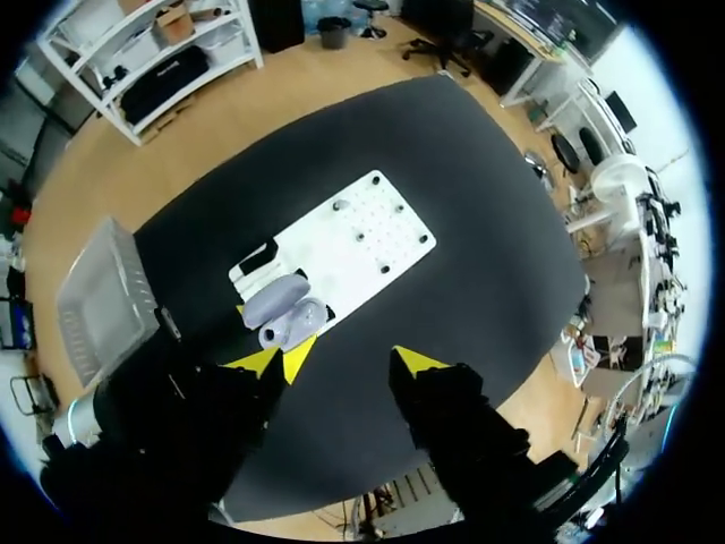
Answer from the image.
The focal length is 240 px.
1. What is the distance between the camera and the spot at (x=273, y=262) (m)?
0.348 m
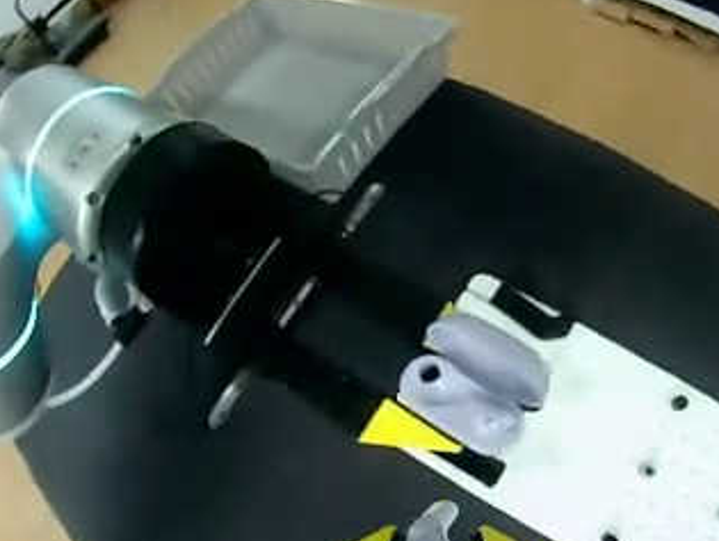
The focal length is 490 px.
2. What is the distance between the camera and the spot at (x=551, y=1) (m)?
1.722 m
